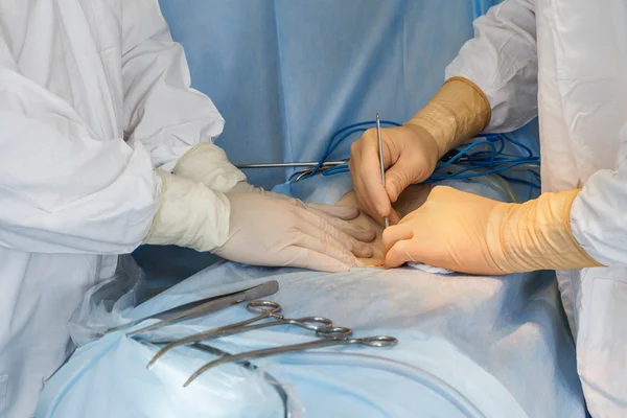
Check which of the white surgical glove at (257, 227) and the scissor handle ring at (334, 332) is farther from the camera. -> The white surgical glove
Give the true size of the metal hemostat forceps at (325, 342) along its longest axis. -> Approx. 19.9 cm
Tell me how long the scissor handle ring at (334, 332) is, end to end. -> Approx. 3.4 cm
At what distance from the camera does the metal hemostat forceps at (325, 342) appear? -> Approx. 98.6 cm
